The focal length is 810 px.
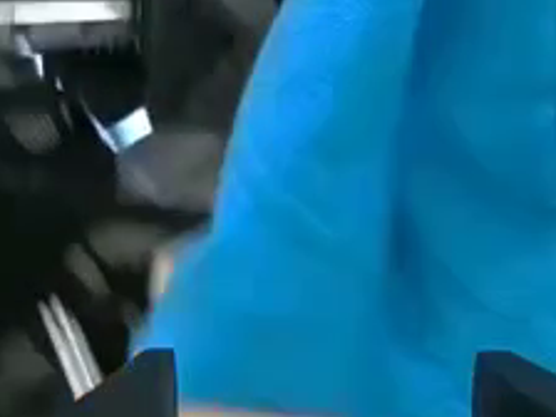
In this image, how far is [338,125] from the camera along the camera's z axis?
0.441 feet

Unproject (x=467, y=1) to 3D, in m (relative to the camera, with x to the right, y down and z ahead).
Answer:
(0.033, -0.036, 0.142)

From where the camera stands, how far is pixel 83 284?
0.684 m

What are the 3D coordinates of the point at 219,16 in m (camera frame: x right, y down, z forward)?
(-0.016, -0.052, 0.222)

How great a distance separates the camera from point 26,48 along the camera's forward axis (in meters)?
0.233

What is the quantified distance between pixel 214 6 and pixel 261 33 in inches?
0.59

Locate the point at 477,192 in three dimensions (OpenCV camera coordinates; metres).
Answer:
(0.037, -0.003, 0.151)

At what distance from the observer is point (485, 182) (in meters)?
0.150

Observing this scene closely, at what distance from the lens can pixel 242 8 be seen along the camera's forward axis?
0.725 feet

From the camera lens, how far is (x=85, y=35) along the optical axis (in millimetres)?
236

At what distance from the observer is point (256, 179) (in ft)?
0.442

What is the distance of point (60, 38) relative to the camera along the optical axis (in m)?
0.234

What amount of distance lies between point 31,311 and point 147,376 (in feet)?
1.981

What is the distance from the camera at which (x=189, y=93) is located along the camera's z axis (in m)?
0.237
